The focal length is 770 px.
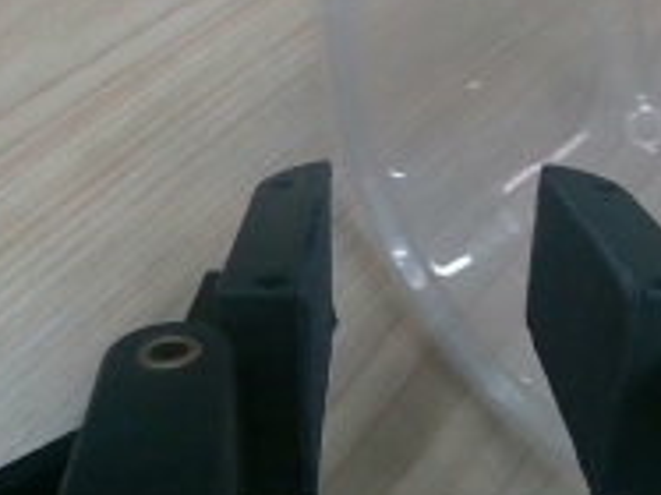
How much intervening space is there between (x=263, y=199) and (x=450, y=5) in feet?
0.33

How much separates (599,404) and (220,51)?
0.388ft

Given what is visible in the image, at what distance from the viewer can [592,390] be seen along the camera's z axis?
85mm

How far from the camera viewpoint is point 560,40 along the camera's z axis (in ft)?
0.56

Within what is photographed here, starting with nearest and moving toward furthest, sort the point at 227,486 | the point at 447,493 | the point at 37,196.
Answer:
the point at 227,486, the point at 447,493, the point at 37,196

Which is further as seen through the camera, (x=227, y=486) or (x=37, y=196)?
(x=37, y=196)

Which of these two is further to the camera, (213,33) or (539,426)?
(213,33)

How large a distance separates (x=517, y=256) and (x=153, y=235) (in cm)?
7.1

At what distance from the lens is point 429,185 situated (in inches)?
6.08

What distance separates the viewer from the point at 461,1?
176mm

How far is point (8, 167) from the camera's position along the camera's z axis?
0.16 metres

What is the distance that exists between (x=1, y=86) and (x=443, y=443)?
11.7cm

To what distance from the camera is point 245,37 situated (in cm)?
17.1

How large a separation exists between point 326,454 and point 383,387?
15 millimetres

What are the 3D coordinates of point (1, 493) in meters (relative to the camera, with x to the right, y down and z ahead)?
(-0.027, 0.020, 0.065)

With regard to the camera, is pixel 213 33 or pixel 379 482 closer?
pixel 379 482

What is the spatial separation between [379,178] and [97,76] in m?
0.07

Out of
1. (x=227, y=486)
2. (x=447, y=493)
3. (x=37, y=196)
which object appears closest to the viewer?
(x=227, y=486)

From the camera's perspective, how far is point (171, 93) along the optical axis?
16.5cm

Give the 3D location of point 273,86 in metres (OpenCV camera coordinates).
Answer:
(-0.012, -0.035, 0.166)

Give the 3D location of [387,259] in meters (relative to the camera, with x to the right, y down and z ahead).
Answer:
(0.011, 0.002, 0.148)

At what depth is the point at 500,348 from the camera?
14.1cm

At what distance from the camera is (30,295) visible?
0.15 meters
